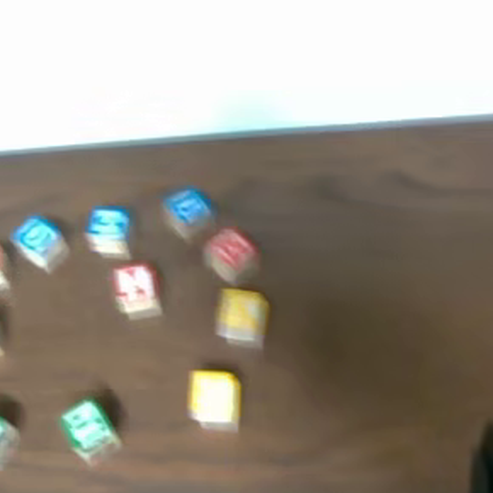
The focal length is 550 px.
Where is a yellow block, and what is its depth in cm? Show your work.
Position in the image: (215, 386)
Opposite edges: (215, 371), (215, 425)
Apparent size = 425 - 371 = 54 px
Real size ~ 4.0 cm
Distance from the camera = focal length * real size / apparent size = 550 * 4.0 / 54 = 40.7 cm
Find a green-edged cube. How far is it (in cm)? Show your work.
Position in the image: (87, 425)
Opposite edges: (70, 442), (109, 420)
Apparent size = sqrt((109 - 70)**2 + (442 - 420)**2) = 45 px
Real size ~ 3.2 cm
Distance from the camera = focal length * real size / apparent size = 550 * 3.2 / 45 = 39.1 cm
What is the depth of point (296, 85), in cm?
54.4
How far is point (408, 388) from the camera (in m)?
0.437
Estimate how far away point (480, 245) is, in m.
0.499
